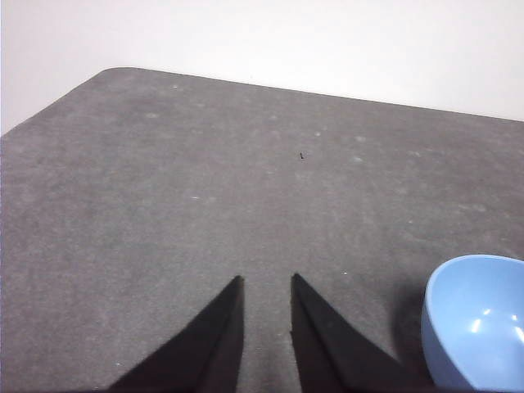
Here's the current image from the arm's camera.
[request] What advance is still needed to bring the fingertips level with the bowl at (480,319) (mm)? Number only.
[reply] 111
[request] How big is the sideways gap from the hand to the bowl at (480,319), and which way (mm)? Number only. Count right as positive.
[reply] 148
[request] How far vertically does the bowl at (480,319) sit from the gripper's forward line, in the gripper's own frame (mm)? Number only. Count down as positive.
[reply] 102
